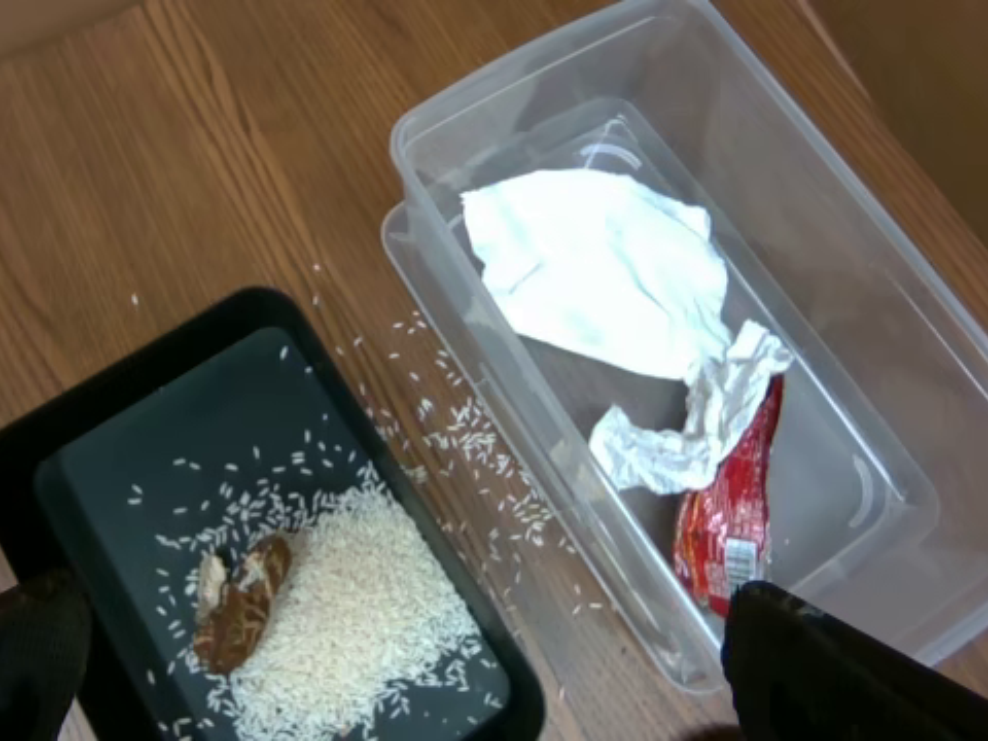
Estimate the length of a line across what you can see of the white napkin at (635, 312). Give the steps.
True span ≈ 19.4 cm
Endpoints: (548, 172), (726, 456)
Span in pixels = √((726 − 548)² + (456 − 172)²) = 335 px
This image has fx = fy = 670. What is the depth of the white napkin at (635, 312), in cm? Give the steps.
Distance from the camera = focal length × true span / span in pixels = 670 × 19.4 / 335 = 38.8 cm
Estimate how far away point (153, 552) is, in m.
0.362
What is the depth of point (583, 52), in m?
0.351
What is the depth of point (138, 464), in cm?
37.4
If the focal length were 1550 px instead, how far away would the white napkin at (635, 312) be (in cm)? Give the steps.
Distance from the camera = focal length × true span / span in pixels = 1550 × 19.4 / 335 = 89.8 cm
